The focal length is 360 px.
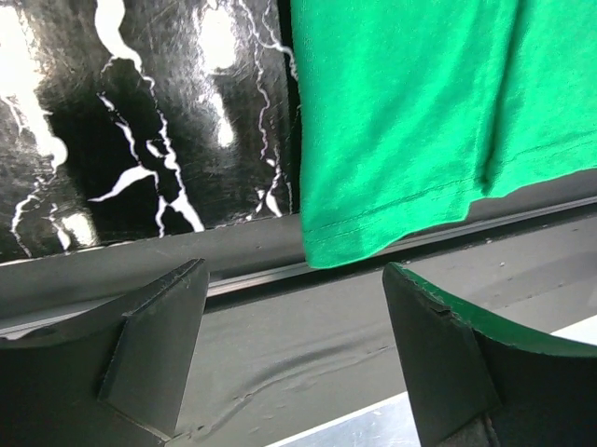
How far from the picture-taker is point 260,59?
0.127m

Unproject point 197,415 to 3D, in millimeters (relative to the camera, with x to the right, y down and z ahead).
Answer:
(-55, 102, 194)

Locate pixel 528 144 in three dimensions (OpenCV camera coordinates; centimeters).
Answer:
(11.6, -4.2, 18.3)

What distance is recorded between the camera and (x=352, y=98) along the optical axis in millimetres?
140

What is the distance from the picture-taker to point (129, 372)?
8.3cm

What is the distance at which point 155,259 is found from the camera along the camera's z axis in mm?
151

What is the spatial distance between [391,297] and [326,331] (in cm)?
7.2

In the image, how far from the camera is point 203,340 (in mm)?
175

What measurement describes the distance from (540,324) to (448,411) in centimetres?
27.0

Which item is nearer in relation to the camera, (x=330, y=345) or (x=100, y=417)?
(x=100, y=417)

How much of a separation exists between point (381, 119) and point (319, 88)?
0.105 feet

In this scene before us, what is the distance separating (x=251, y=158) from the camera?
0.470 ft

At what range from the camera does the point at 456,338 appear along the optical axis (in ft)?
0.278

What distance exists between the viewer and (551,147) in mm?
193

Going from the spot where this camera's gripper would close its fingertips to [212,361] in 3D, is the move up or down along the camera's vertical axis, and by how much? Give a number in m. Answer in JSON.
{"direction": "down", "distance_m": 0.049}

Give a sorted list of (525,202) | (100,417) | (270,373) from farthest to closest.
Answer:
(525,202) > (270,373) > (100,417)

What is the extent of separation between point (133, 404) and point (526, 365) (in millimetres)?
83

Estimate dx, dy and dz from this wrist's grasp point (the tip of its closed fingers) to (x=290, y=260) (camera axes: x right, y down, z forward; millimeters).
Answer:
(-3, -3, 31)

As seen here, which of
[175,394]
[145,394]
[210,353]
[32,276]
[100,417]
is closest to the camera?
[100,417]

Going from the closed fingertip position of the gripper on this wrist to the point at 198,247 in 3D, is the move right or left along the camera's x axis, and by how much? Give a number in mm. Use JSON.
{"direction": "left", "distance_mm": 42}

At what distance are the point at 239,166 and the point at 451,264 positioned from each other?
149mm

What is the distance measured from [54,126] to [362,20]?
109 mm

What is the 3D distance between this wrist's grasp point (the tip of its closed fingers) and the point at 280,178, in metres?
0.040

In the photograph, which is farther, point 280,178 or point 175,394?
point 280,178

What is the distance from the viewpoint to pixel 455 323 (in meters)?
0.086

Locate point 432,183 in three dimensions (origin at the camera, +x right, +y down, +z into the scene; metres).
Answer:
(0.063, -0.021, 0.173)

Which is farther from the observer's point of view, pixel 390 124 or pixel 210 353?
pixel 210 353
